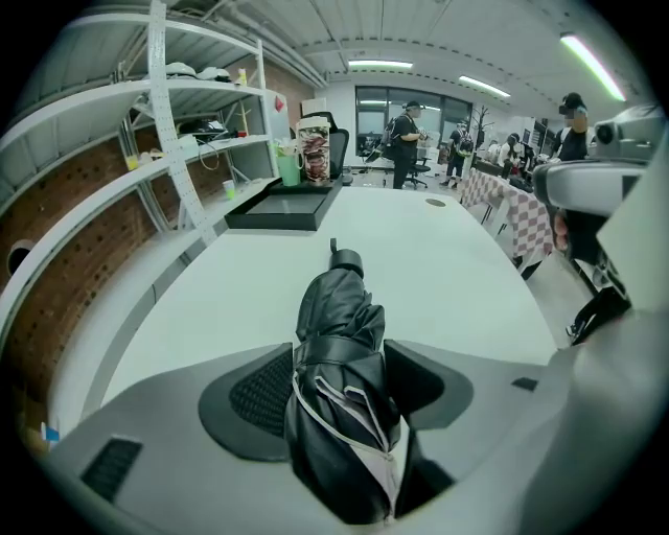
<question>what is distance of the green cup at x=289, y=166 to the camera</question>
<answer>16.1 inches</answer>
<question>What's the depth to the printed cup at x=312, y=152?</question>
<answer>14.5 inches</answer>
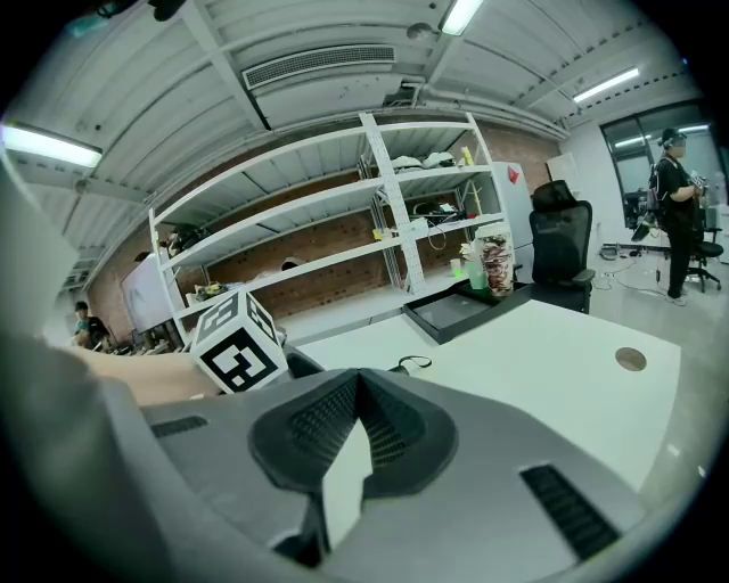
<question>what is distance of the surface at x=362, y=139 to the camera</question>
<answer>43.5 inches</answer>
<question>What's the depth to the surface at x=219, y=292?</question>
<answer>42.0 inches</answer>
